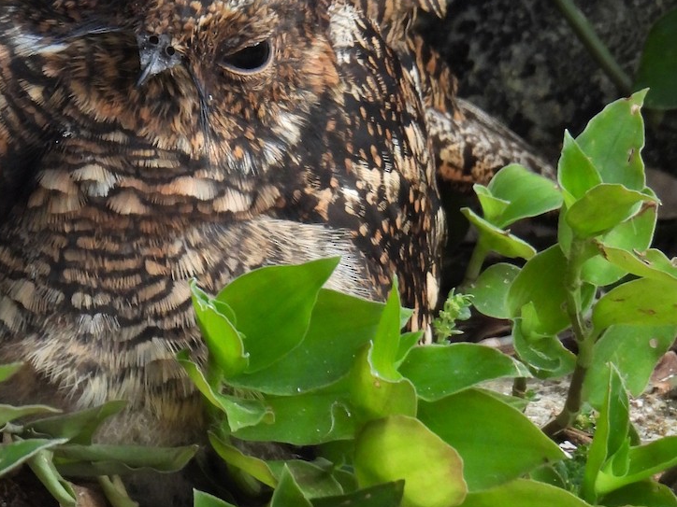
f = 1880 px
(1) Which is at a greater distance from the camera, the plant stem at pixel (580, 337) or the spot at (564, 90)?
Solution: spot at (564, 90)
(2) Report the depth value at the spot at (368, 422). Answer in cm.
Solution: 25.9
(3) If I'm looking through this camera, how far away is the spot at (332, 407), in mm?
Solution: 266
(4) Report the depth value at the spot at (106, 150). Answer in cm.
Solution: 29.5
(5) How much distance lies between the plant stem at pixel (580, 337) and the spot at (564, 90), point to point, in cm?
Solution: 15.3
